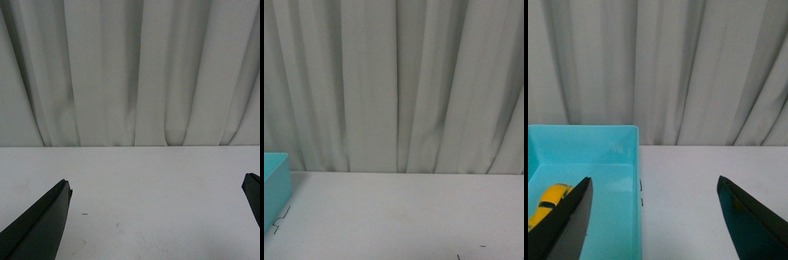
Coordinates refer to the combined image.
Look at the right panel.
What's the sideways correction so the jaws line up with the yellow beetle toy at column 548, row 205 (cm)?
For the yellow beetle toy at column 548, row 205: 14.6 cm left.
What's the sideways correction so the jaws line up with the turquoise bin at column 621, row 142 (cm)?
For the turquoise bin at column 621, row 142: 3.0 cm left.
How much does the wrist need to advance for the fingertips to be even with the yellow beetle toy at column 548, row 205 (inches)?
About 6.7 in.
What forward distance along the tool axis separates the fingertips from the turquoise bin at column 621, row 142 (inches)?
About 13.0 in along the axis.
